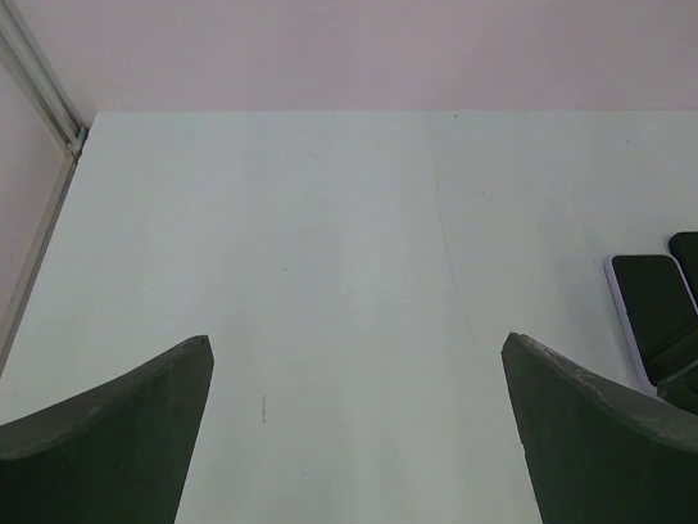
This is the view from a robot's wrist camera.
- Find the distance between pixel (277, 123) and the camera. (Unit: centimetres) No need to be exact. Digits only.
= 65
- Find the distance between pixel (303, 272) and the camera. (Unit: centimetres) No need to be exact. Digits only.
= 52
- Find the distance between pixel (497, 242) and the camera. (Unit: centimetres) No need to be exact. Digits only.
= 54
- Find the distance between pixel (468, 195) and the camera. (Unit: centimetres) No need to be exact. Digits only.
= 58
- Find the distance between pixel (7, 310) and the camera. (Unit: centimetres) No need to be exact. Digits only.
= 55
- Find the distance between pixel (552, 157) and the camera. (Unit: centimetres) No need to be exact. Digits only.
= 61
